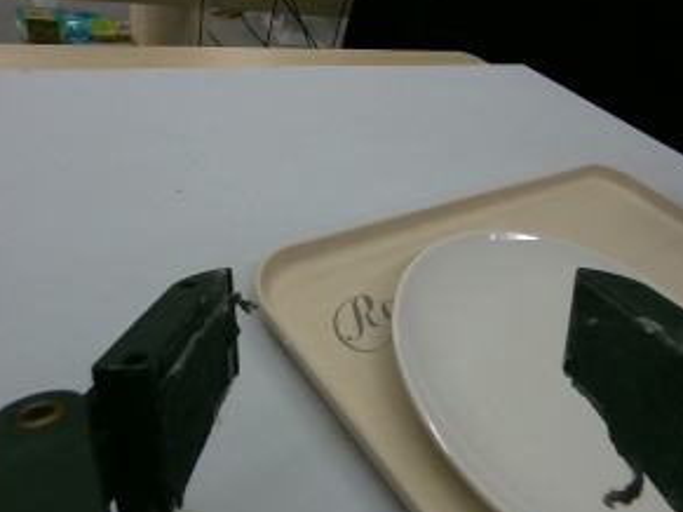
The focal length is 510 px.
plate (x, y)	(x=501, y=337)
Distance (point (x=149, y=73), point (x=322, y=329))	268 mm.
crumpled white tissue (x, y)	Not visible.
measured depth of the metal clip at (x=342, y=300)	Metal clip not visible.
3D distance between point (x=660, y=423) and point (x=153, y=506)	73 mm.
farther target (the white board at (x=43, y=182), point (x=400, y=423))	The white board at (x=43, y=182).
